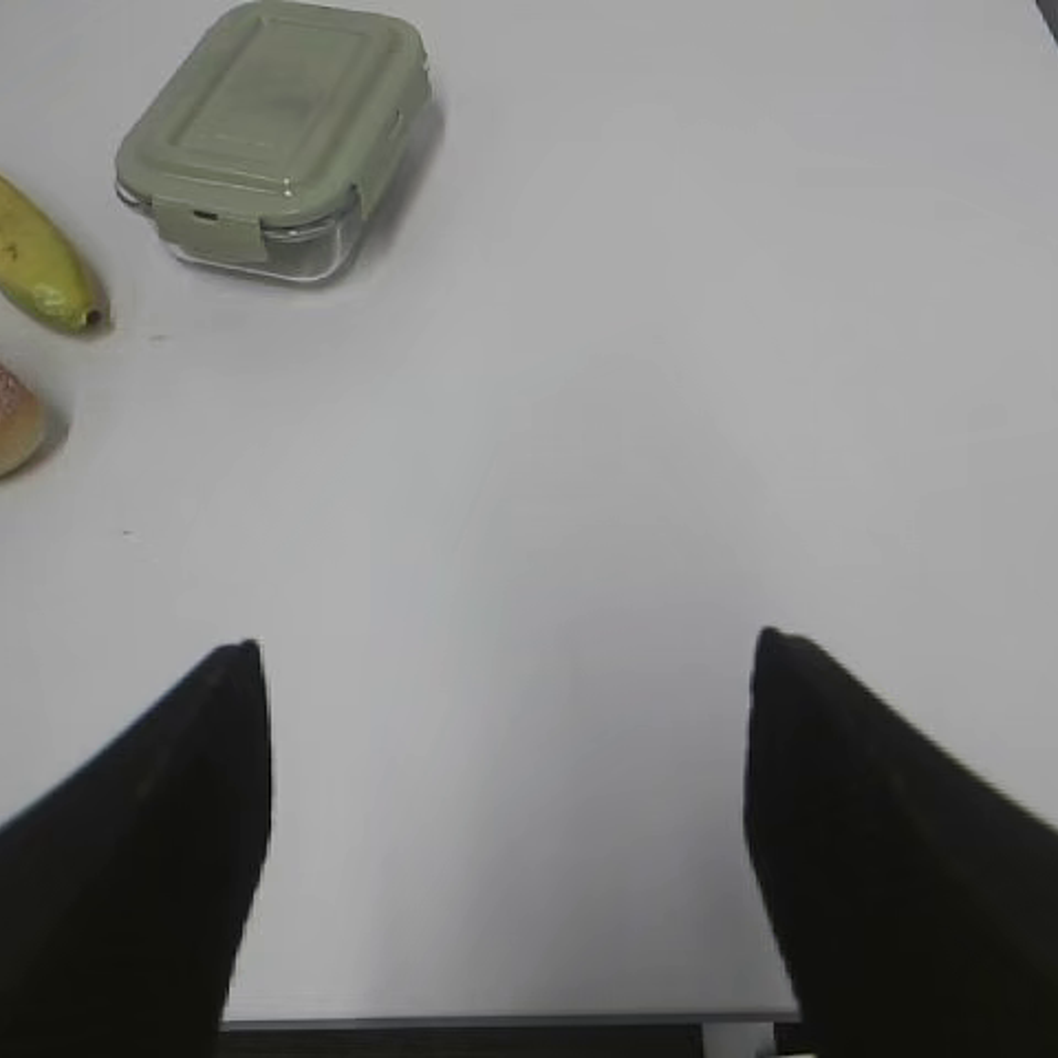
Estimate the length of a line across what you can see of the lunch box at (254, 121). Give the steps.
True size: about 10.4 cm
Opposite edges: (170, 79), (389, 189)
Size in pixels = sqrt((389 - 170)^2 + (189 - 79)^2) = 245 px
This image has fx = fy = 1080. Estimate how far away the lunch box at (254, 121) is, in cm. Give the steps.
Depth = focal length * true size / size in pixels = 1080 * 10.4 / 245 = 45.8 cm
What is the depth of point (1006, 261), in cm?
48.1
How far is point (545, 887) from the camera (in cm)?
33.0
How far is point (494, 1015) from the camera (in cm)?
31.1
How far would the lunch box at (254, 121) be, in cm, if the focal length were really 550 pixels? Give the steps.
Depth = focal length * true size / size in pixels = 550 * 10.4 / 245 = 23.3 cm
